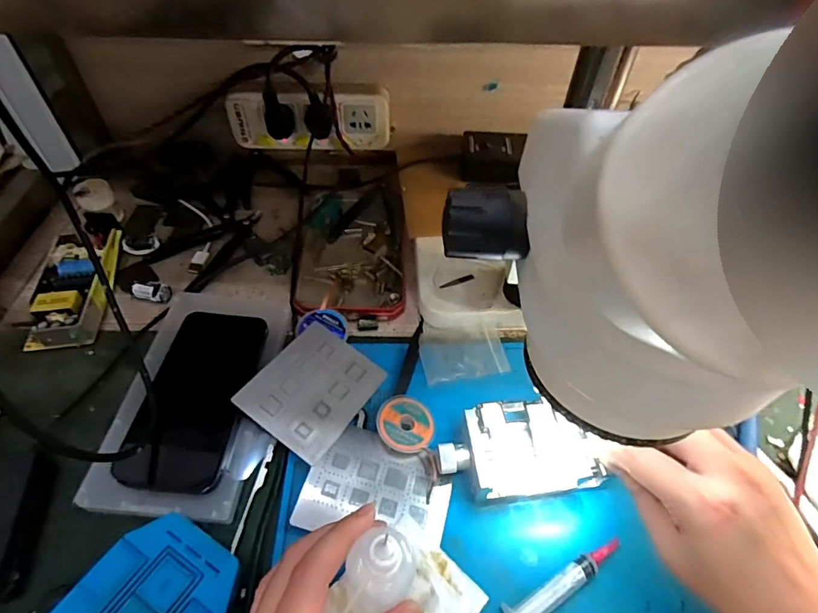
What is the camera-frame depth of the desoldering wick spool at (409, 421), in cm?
36.2
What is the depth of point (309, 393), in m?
0.373
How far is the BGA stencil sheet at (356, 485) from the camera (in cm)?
33.6
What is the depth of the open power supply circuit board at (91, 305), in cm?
44.0
